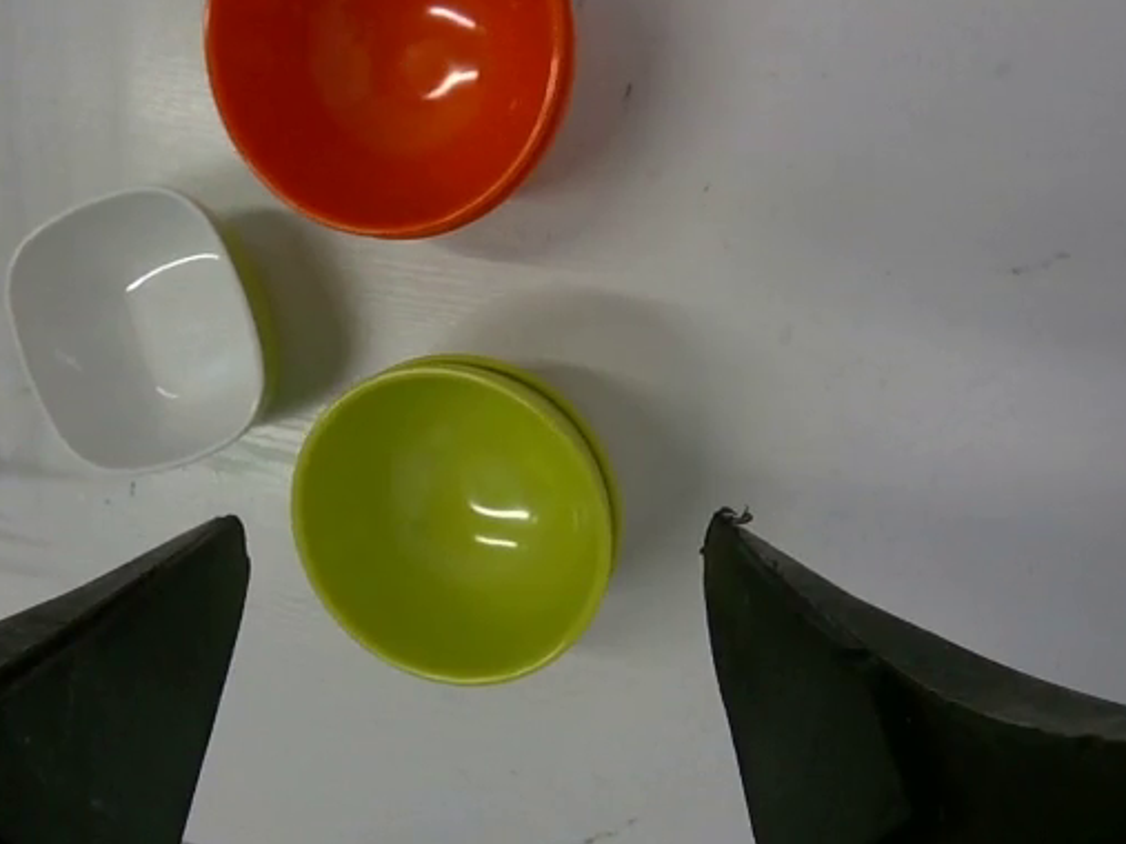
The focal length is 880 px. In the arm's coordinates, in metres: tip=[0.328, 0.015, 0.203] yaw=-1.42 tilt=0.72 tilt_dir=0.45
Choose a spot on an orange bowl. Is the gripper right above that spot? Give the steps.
Orange bowl: pixel (387, 41)
Where the gripper would land: (620, 383)
Offset right in the picture ≈ -0.077 m
Offset up in the picture ≈ 0.119 m
Picture right, in the arm's axes = (cos(yaw), sin(yaw)) = (cos(-1.42), sin(-1.42)) = (0.150, -0.989)
Picture up, in the arm's axes = (-sin(yaw), cos(yaw)) = (0.989, 0.150)
Move = offset right * picture right + offset up * picture up = -0.077 * (0.150, -0.989) + 0.119 * (0.989, 0.150) = (0.106, 0.094) m
Goal = tip + move = (0.328, 0.015) + (0.106, 0.094) = (0.434, 0.109) m
Length of the move = sqrt(0.106^2 + 0.094^2) = 0.142 m
Lined up (within 0.02 m)? 0.142 >= 0.02, so no
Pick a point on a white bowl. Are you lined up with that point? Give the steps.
White bowl: pixel (132, 312)
Where the gripper would land: (620, 383)
Offset right in the picture ≈ -0.204 m
Offset up in the picture ≈ 0.025 m
Picture right, in the arm's axes = (cos(yaw), sin(yaw)) = (cos(-1.42), sin(-1.42)) = (0.150, -0.989)
Picture up, in the arm's axes = (-sin(yaw), cos(yaw)) = (0.989, 0.150)
Move = offset right * picture right + offset up * picture up = -0.204 * (0.150, -0.989) + 0.025 * (0.989, 0.150) = (-0.006, 0.206) m
Goal = tip + move = (0.328, 0.015) + (-0.006, 0.206) = (0.322, 0.221) m
Length of the move = sqrt((-0.006)^2 + 0.206^2) = 0.206 m
Lined up (within 0.02 m)? 0.206 >= 0.02, so no
